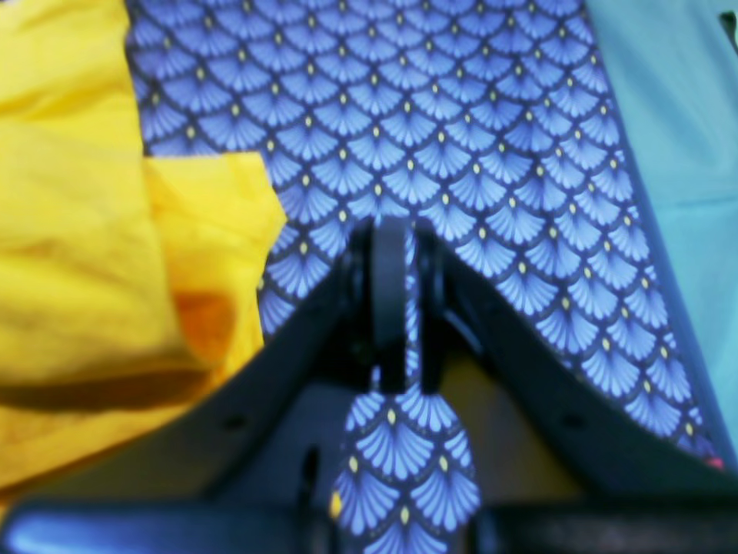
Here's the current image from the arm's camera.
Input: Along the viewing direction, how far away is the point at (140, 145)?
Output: 0.215 m
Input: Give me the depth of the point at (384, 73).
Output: 0.260 m
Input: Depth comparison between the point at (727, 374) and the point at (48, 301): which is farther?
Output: the point at (727, 374)
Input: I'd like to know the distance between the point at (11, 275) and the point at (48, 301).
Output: 0.016 m
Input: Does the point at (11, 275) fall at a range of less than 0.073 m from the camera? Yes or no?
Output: no
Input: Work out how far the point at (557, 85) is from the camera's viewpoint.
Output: 0.275 m
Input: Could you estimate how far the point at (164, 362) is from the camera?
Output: 0.164 m
